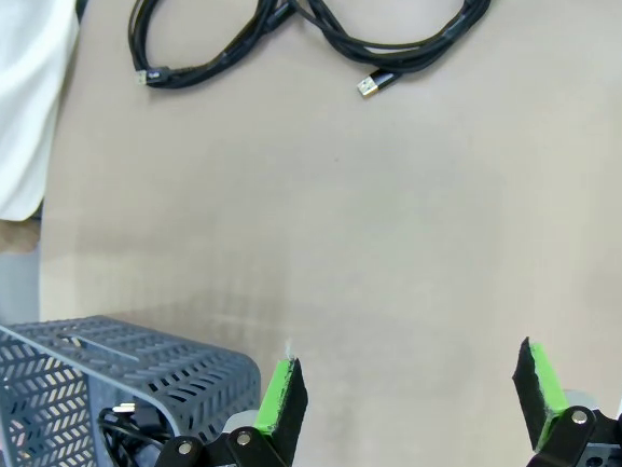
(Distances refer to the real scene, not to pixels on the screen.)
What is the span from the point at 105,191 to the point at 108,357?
0.185 metres

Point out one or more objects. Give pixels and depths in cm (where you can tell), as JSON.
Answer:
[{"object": "black cord", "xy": [127, 452]}, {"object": "metal usb plug", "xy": [373, 87], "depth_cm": 27.5}]

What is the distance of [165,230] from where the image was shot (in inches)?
12.96

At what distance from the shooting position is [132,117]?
34.5cm

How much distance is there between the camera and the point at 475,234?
0.259 m

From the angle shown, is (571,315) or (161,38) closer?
(571,315)

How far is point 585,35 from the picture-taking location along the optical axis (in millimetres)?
231

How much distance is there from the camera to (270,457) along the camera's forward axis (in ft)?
0.271

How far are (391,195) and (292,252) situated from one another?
8.5cm

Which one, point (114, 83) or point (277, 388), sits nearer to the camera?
point (277, 388)

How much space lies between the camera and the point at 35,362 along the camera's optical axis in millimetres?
288

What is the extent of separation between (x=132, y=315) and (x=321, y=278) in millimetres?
190

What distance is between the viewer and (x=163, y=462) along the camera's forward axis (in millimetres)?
85

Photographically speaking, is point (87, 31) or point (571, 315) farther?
point (87, 31)

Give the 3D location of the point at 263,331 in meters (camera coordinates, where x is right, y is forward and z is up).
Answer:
(-0.038, 0.301, -0.077)

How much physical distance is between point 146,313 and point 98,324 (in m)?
0.047

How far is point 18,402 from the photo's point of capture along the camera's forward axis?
264 mm

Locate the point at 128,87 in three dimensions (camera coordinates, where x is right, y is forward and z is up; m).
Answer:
(-0.184, 0.348, 0.148)
